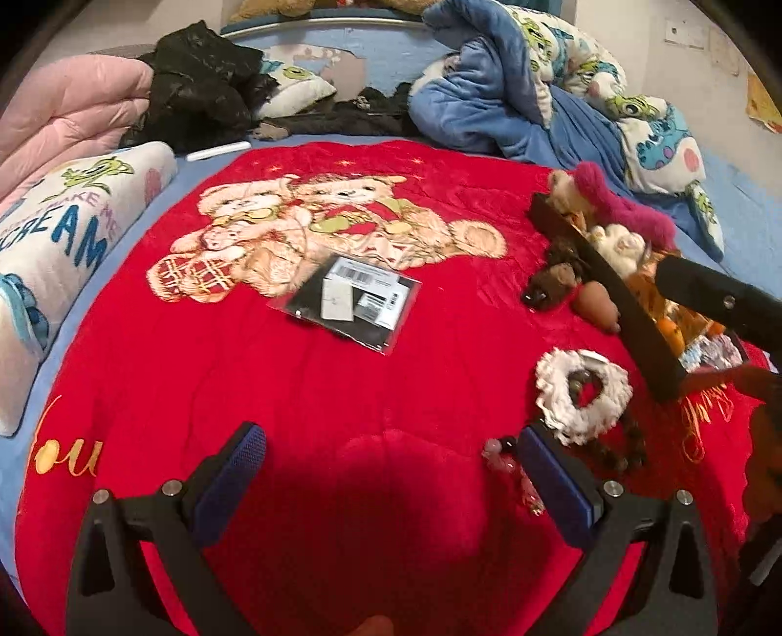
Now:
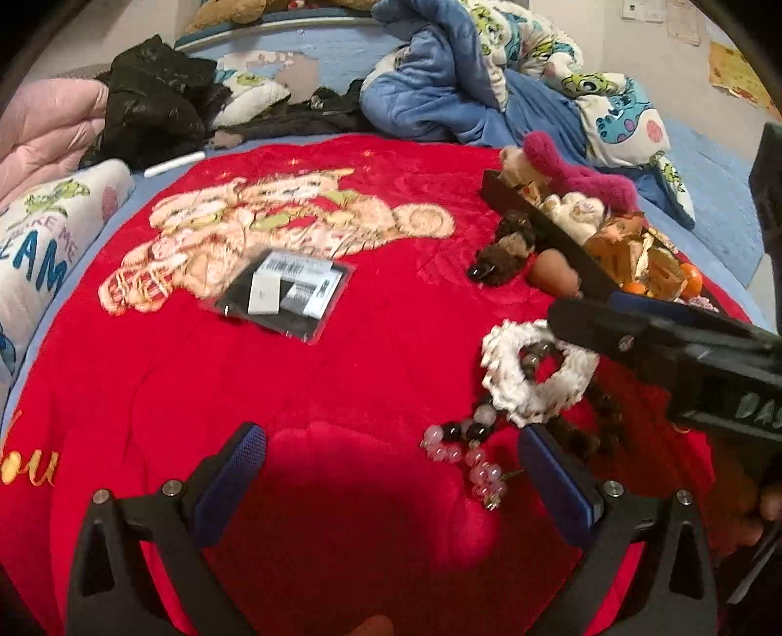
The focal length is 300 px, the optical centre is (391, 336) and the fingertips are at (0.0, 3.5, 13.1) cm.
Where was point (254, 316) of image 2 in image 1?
[327, 321]
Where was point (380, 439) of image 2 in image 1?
[448, 448]
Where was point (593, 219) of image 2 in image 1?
[635, 254]
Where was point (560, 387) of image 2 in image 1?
[599, 412]
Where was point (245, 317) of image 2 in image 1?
[316, 321]
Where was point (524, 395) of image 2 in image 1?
[571, 417]
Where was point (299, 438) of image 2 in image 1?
[375, 443]
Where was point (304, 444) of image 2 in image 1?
[379, 450]
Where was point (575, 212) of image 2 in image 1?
[619, 246]
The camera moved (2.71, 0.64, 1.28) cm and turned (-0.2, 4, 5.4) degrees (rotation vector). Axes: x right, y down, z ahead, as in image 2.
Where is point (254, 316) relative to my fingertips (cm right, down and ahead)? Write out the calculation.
Same point in image 1: (327, 321)
Lens distortion: too large to triangulate
Depth by eye ≈ 15.3 cm
Right of the camera ≈ -7.6 cm
Down from the camera ≈ -1.1 cm
From the fingertips = (right, down, depth) − fingertips = (-7.6, -1.1, 15.3) − (0.0, 3.5, 13.1) = (-7.6, -4.6, 2.2) cm
Between the fingers? no
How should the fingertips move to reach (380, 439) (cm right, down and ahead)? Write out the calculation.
Same point in image 1: (448, 448)
Lens distortion: small
Without the rotation = (448, 448) rotated by (0.2, -4, -5.4) degrees = (437, 441)
Shift in x = 437 − 380 = 57 px
Pixels from centre = 437 − 391 = 46 px
Depth = (focal length × move right − pixels from centre × move ahead) / shift = (300 × 2.71 − 46 × 1.28) / 57 = (813 − 58.88) / 57 = 754.12 / 57 = 13.2 cm
Right of the camera ≈ -0.5 cm
Down from the camera ≈ 4.8 cm
From the fingertips = (right, down, depth) − fingertips = (-0.5, 4.8, 13.2) − (0.0, 3.5, 13.1) = (-0.5, 1.3, 0.1) cm
Between the fingers? maybe
